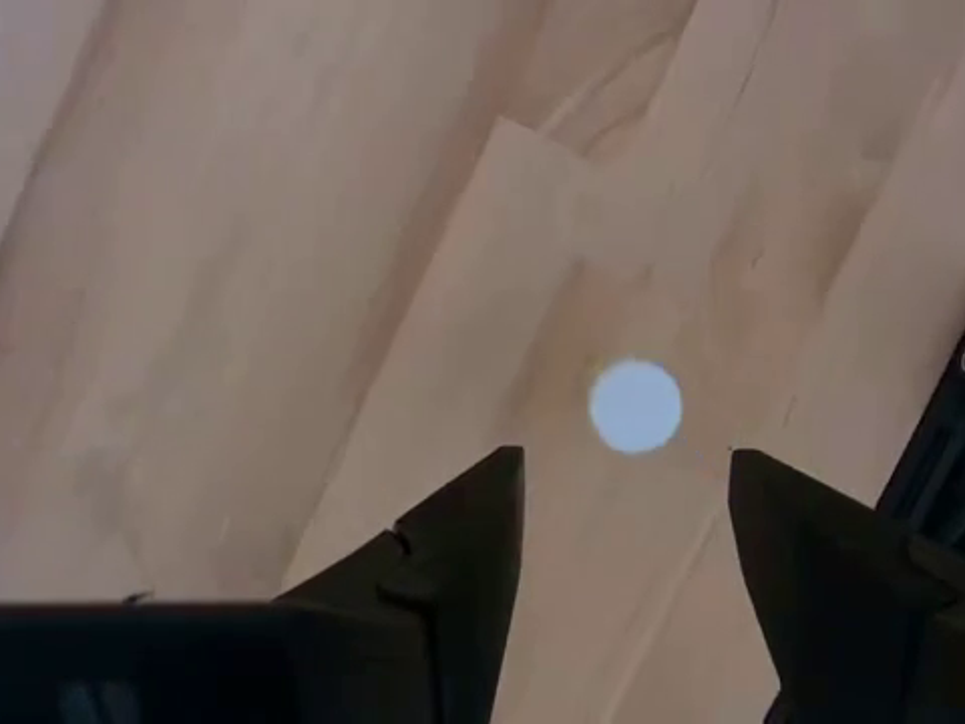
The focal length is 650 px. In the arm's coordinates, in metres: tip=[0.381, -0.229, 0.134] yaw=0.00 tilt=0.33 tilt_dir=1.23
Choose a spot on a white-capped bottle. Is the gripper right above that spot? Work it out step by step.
White-capped bottle: at (636, 409)
Going straight down, the gripper lands at: (563, 405)
Gap right in the image ≈ 0.015 m
Gap up in the image ≈ 0.005 m
Image right, in the arm's axes = (cos(yaw), sin(yaw)) = (cos(0.00), sin(0.00)) = (1.000, 0.000)
Image up, in the arm's axes = (-sin(yaw), cos(yaw)) = (0.000, 1.000)
Move = gap right · image right + gap up · image up = 0.015 · (1.000, 0.000) + 0.005 · (0.000, 1.000) = (0.015, 0.005) m
Goal = tip + move = (0.381, -0.229) + (0.015, 0.005) = (0.396, -0.224) m
Length of the move = √(0.015² + 0.005²) = 0.016 m
Lined up (within 0.02 m)? 0.016 < 0.02, so yes
